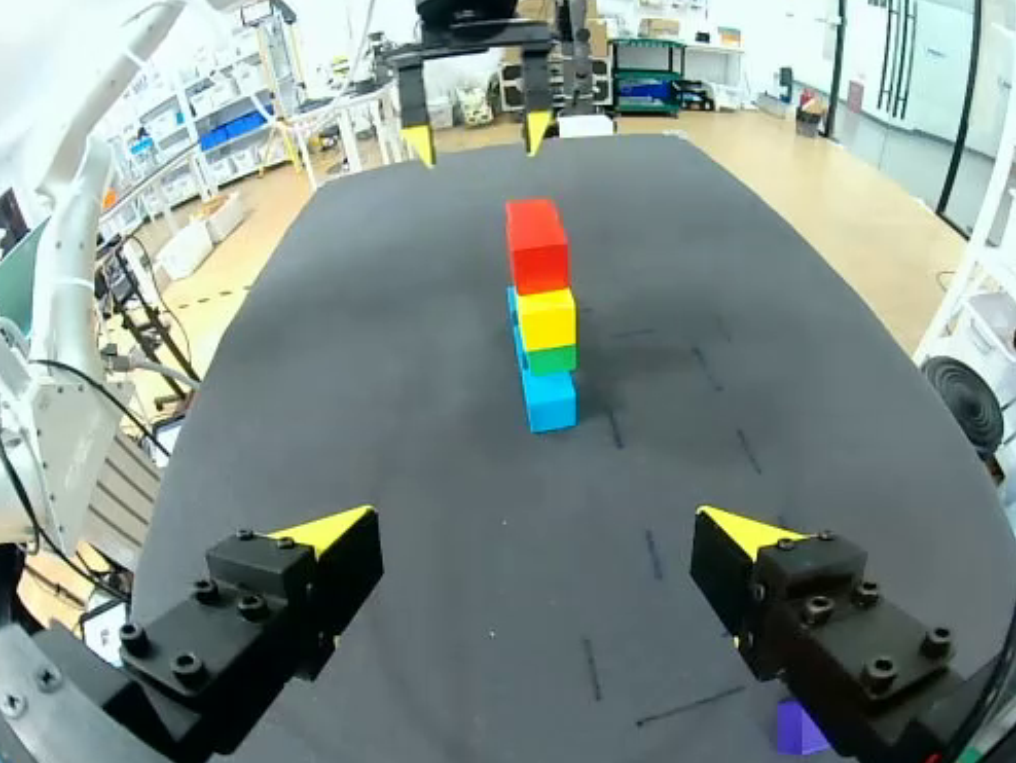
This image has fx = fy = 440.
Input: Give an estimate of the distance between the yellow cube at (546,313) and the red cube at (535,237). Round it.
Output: The direct distance between the yellow cube at (546,313) and the red cube at (535,237) works out to 0.04 meters.
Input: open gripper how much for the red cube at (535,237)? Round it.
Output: The red cube at (535,237) is roughly 0.03 meters across.
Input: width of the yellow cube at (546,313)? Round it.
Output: The yellow cube at (546,313) is roughly 0.03 meters across.
